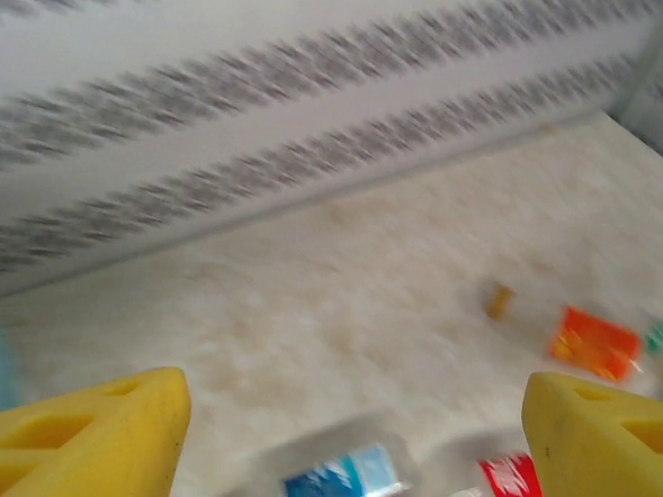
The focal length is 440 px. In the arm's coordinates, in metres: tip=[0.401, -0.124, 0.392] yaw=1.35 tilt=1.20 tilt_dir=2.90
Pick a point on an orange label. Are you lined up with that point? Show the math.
Orange label: pixel (603, 348)
Spot straight below the gripper: below the image
Error right in the image ~ 0.266 m
Error up in the image ~ 0.179 m
Image right, in the arm's axes = (cos(yaw), sin(yaw)) = (cos(1.35), sin(1.35)) = (0.219, 0.976)
Image up, in the arm's axes = (-sin(yaw), cos(yaw)) = (-0.976, 0.219)
Move = error right * image right + error up * image up = 0.266 * (0.219, 0.976) + 0.179 * (-0.976, 0.219) = (-0.116, 0.299) m
Target = tip + move = (0.401, -0.124) + (-0.116, 0.299) = (0.285, 0.175) m
Distance to move = sqrt((-0.116)**2 + 0.299**2) = 0.321 m
Lined up (within 0.02 m)? 0.321 >= 0.02, so no
